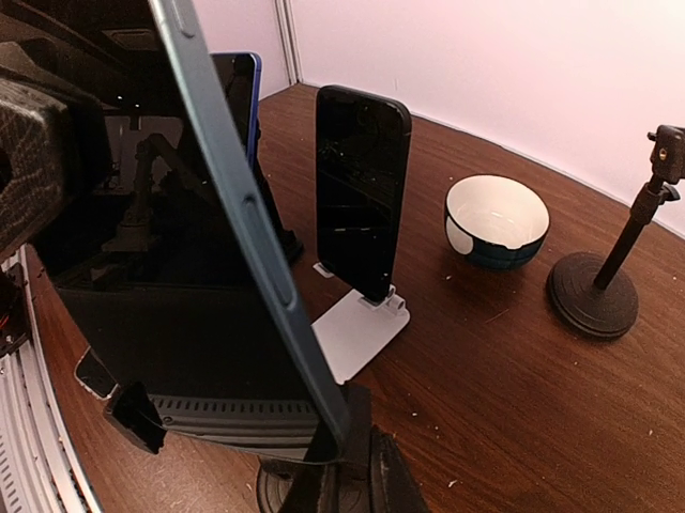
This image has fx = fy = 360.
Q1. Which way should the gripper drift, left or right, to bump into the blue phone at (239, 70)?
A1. left

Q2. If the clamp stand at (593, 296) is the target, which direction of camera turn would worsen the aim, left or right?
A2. left

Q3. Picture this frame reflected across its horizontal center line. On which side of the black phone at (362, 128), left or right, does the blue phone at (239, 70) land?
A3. left

